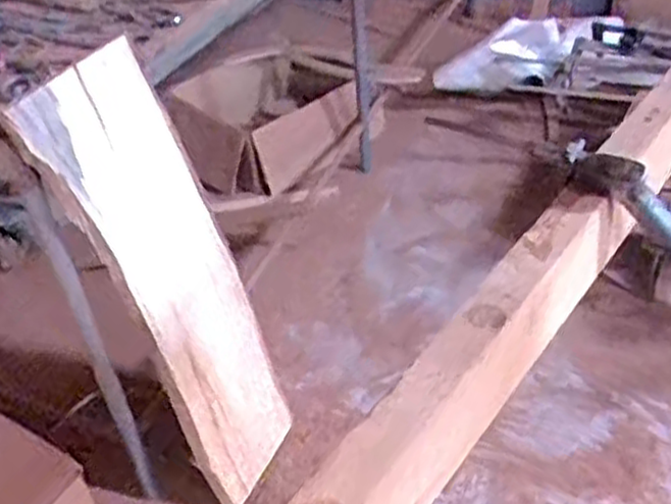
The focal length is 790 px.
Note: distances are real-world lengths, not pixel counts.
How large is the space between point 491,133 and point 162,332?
51.58 inches

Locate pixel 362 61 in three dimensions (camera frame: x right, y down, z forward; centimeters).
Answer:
(7.2, -50.4, 209.9)

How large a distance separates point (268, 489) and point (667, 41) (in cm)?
138.7

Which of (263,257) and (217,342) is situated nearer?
(217,342)

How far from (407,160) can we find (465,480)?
104.0 cm

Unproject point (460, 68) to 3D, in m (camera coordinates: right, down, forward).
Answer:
(0.354, -0.519, 2.248)

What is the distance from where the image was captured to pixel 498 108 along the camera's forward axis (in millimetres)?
2244

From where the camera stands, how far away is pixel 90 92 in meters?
1.08

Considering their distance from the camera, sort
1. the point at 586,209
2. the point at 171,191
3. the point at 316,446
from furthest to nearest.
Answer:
1. the point at 316,446
2. the point at 171,191
3. the point at 586,209

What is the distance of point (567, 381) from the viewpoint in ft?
5.28

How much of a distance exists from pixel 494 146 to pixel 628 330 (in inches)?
27.09

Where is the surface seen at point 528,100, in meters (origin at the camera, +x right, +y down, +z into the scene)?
(0.541, -0.424, 2.221)

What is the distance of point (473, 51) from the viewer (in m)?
2.23

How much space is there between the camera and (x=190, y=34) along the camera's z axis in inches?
48.20

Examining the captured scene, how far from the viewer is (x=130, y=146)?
1159 mm

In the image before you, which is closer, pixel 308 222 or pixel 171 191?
pixel 171 191

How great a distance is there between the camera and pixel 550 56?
2.17 meters

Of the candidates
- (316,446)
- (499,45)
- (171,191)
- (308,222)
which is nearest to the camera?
(171,191)

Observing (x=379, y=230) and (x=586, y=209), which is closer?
(x=586, y=209)

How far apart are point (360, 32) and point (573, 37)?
24.80 inches

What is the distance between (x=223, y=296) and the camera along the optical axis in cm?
138.0

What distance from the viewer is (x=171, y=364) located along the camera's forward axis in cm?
126.3

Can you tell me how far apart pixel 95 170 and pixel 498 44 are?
1402 mm
